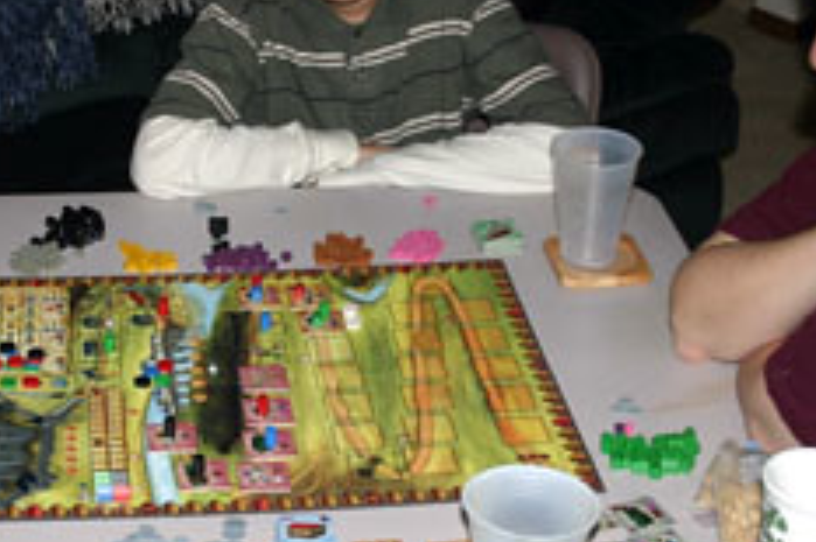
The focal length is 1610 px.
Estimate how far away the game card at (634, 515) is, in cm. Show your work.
Opposite edges: (603, 524), (666, 512)
True size ≈ 5.9 cm
Size in the image = √((666 − 603)² + (524 − 512)²) = 64 px
Depth = focal length × true size / size in the image = 1610 × 5.9 / 64 = 148.4 cm
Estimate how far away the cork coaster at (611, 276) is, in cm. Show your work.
Opposite edges: (548, 263), (648, 262)
True size ≈ 11.7 cm
Size in the image = √((648 − 548)² + (263 − 262)²) = 100 px
Depth = focal length × true size / size in the image = 1610 × 11.7 / 100 = 188.4 cm
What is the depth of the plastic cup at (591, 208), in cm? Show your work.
Opposite edges: (603, 127), (570, 268)
True size ≈ 17.1 cm
Size in the image = √((603 − 570)² + (268 − 127)²) = 145 px
Depth = focal length × true size / size in the image = 1610 × 17.1 / 145 = 189.9 cm
